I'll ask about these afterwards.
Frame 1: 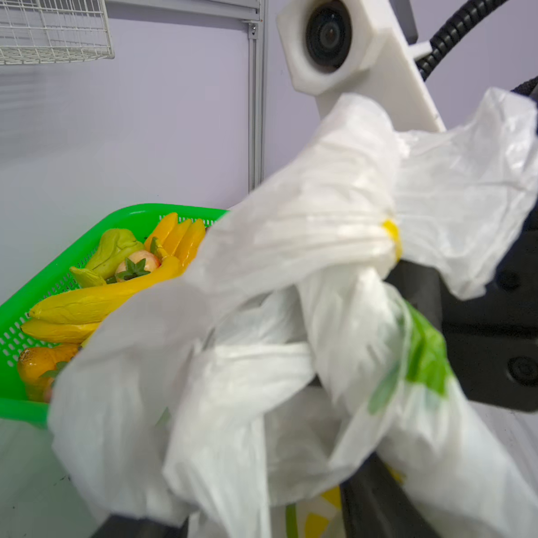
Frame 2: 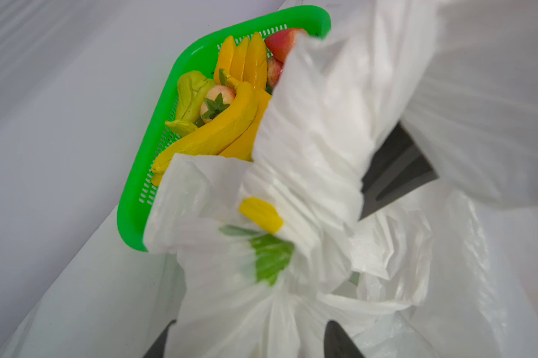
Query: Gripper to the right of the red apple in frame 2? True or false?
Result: False
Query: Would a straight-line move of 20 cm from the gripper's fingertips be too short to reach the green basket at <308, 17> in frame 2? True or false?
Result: True
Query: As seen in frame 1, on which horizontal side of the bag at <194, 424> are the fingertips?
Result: right
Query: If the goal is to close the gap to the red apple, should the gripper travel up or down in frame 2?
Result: up
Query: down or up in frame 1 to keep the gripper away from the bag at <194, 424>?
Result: down
